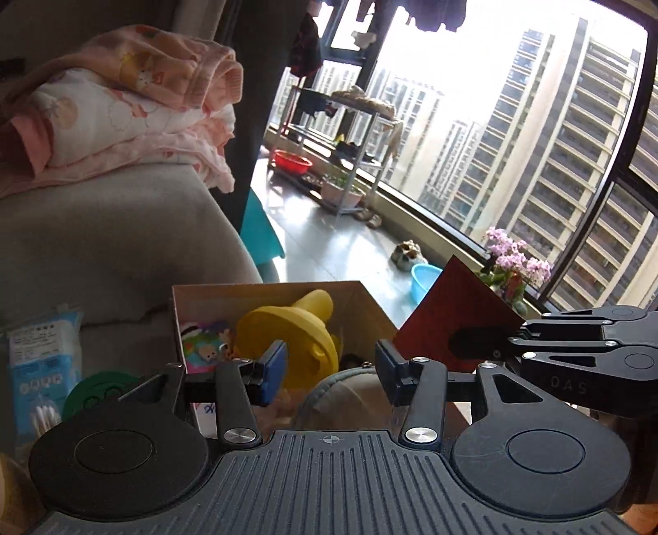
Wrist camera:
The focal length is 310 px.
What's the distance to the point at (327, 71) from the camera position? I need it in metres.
about 2.491 m
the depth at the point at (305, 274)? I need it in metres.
about 1.428 m
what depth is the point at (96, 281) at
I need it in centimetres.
about 20.7 cm
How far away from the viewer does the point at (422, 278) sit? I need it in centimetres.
about 161.5 cm
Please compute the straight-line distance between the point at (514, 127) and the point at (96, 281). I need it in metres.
about 2.271 m
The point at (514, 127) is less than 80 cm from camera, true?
nope
